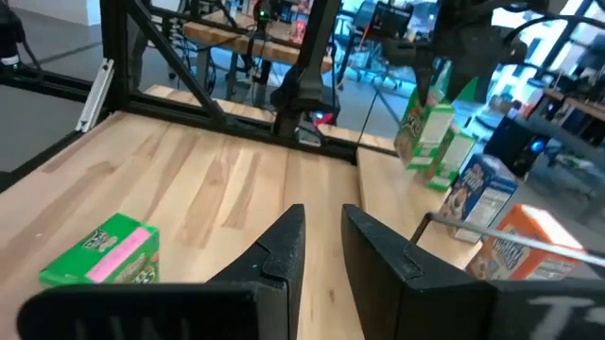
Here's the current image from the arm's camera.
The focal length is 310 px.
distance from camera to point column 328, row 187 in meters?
~0.609 m

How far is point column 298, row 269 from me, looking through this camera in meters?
~0.079 m

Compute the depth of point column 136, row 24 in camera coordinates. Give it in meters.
~0.613 m

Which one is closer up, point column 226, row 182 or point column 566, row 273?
point column 566, row 273

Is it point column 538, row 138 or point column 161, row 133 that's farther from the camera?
point column 538, row 138

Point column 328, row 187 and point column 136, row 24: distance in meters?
~0.501 m

